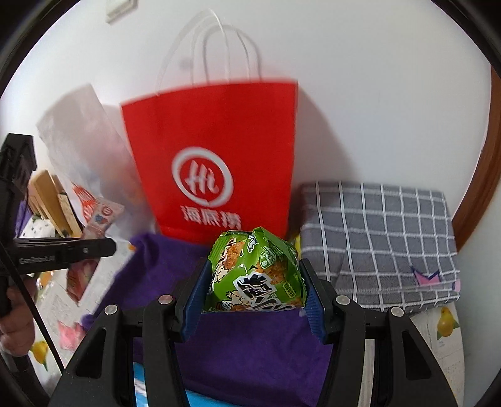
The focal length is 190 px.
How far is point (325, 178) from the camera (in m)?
0.333
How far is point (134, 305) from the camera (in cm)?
24.0
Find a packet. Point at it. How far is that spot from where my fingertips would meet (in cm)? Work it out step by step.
Where the fingertips would meet: at (256, 266), depth ≈ 12.9 cm
Packet: at (256, 274), depth ≈ 8.4 cm
Ahead = object depth − fingertip depth = 8.4 − 12.9 = -4.5 cm
Right of the fingertips ≈ 0.0 cm
Down from the fingertips ≈ -0.9 cm
Distance = √(ahead² + right² + down²) = √((-4.5)² + 0.0² + (-0.9)²) = 4.6 cm
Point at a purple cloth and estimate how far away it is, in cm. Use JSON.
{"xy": [263, 359], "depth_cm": 19.0}
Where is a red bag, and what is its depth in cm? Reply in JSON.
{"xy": [213, 150], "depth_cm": 20.9}
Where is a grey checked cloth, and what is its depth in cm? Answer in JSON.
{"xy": [379, 242], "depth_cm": 26.5}
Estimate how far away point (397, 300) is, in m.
0.195
